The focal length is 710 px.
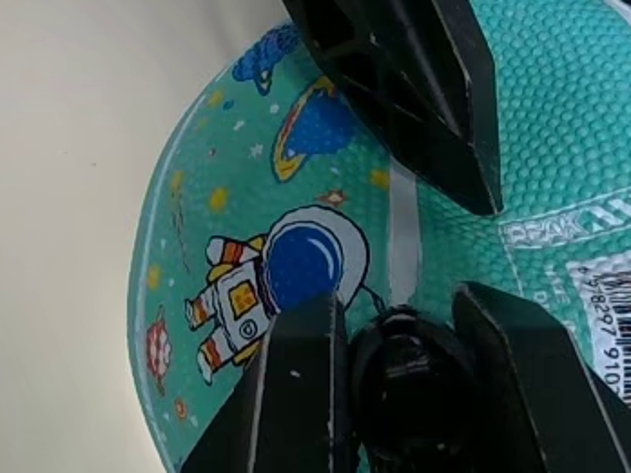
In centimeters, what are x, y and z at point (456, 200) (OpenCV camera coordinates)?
(2.4, -0.6, 11.9)

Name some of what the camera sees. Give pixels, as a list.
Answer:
- needle (410, 419)

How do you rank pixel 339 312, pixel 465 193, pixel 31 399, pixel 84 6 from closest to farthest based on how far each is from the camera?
pixel 339 312, pixel 465 193, pixel 31 399, pixel 84 6

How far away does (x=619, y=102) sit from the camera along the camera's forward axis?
0.120 metres

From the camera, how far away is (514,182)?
11.8cm

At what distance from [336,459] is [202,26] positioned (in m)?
0.240

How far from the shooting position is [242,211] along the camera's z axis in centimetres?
13.5

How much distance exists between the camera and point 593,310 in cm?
10.9

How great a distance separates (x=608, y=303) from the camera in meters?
0.109

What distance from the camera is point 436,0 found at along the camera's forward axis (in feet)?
0.365

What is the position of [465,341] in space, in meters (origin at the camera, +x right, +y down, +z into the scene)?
(0.020, 0.014, 0.091)

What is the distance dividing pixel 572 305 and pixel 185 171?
0.264ft

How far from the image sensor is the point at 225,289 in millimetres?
132

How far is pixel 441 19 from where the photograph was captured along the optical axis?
0.363 ft

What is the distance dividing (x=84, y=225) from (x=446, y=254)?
0.142m

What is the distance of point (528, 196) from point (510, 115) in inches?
0.63

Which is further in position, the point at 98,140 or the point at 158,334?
the point at 98,140

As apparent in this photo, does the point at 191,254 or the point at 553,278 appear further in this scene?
the point at 191,254
